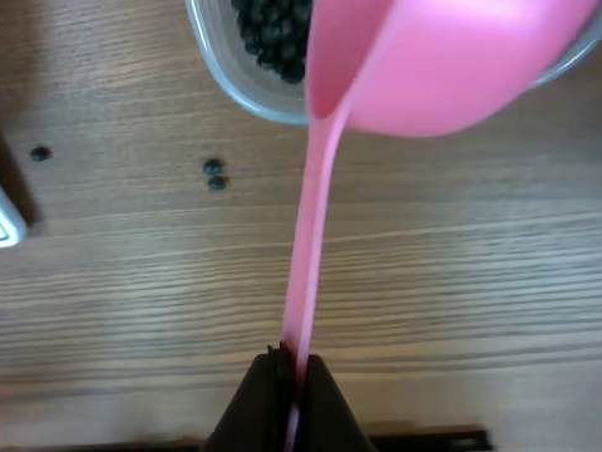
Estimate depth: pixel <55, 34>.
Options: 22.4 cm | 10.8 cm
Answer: 22.4 cm
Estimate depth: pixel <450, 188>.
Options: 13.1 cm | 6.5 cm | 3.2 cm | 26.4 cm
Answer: 26.4 cm
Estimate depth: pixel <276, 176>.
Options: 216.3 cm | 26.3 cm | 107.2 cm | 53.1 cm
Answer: 26.3 cm
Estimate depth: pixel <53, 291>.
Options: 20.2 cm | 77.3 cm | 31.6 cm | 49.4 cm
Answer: 31.6 cm
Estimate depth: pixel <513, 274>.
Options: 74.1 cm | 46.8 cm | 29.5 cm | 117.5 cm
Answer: 29.5 cm
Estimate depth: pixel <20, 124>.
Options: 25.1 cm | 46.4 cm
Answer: 25.1 cm
